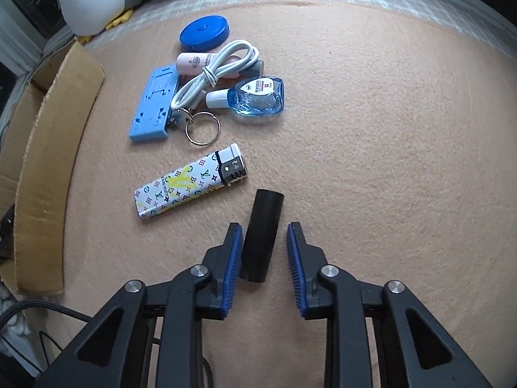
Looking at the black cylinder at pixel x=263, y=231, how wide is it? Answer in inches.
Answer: 0.7 in.
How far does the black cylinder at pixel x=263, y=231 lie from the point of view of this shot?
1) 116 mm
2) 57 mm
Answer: 1
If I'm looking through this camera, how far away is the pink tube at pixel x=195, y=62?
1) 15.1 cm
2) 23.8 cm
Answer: 1
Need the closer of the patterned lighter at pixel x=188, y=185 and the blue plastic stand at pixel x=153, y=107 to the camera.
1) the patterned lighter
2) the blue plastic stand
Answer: 1
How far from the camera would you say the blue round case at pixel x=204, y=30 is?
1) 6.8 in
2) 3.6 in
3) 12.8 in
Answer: 1
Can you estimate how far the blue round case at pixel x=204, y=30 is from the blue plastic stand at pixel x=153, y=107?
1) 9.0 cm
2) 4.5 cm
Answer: 1
